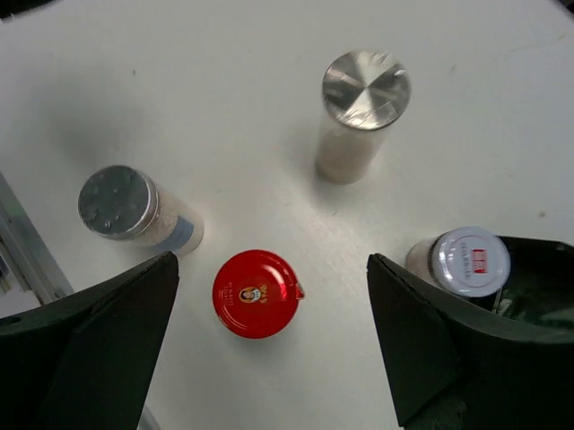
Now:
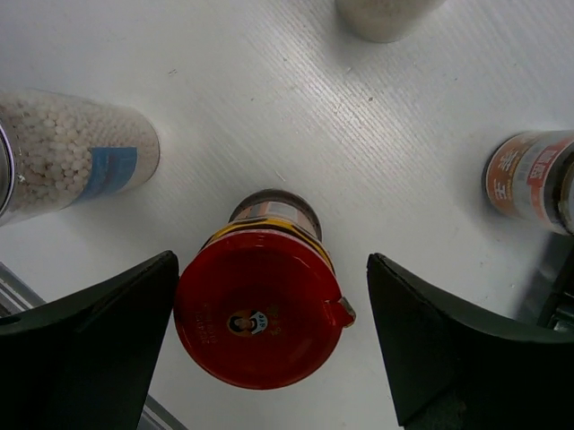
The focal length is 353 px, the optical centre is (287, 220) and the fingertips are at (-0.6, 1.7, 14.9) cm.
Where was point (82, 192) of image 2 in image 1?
[167, 237]
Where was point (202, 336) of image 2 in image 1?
[225, 301]
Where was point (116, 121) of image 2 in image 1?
[188, 209]
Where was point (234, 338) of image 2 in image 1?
[242, 303]
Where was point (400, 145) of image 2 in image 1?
[352, 242]
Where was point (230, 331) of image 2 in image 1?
[240, 299]
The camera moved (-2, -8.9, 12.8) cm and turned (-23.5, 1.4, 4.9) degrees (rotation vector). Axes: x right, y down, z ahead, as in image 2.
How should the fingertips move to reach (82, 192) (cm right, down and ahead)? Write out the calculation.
In image 1: (167, 237)
Lens distortion: small
Corrected for the turn = (167, 237) rotated by (23.5, -1.4, -4.9) degrees = (145, 98)
Disparity in y = 98 − 192 = -94 px
Pixels from centre = 98 − 220 = -122 px
Depth = (focal length × move down − pixels from centre × move ahead) ÷ disparity = (353 × (-8.9) − (-122) × 12.8) ÷ (-94) = (-3141.7 − (-1561.6)) ÷ (-94) = -1580.1 ÷ (-94) = 16.8 cm
Right of the camera ≈ -9.9 cm
Down from the camera ≈ -1.4 cm
From the fingertips = (right, down, depth) − fingertips = (-9.9, -1.4, 16.8) − (-0.6, 1.7, 14.9) = (-9.3, -3.1, 1.9) cm
If I closed now, would that point be between the fingertips? no
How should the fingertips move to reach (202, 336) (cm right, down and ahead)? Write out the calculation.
In image 1: (225, 301)
Lens distortion: small
Corrected for the turn = (225, 301) rotated by (23.5, -1.4, -4.9) degrees = (218, 160)
Disparity in y = 160 − 336 = -176 px
Pixels from centre = 160 − 220 = -60 px
Depth = (focal length × move down − pixels from centre × move ahead) ÷ disparity = (353 × (-8.9) − (-60) × 12.8) ÷ (-176) = (-3141.7 − (-768)) ÷ (-176) = -2373.7 ÷ (-176) = 13.5 cm
Right of the camera = (x − centre x) × depth ÷ focal length = (202 − 287) × 13.5 ÷ 353 = -3.3 cm
Down from the camera = (y − centre y) × depth ÷ focal length = (336 − 220) × 13.5 ÷ 353 = 4.4 cm
From the fingertips = (right, down, depth) − fingertips = (-3.3, 4.4, 13.5) − (-0.6, 1.7, 14.9) = (-2.7, 2.7, -1.4) cm
If I closed now, would that point be between the fingertips? maybe
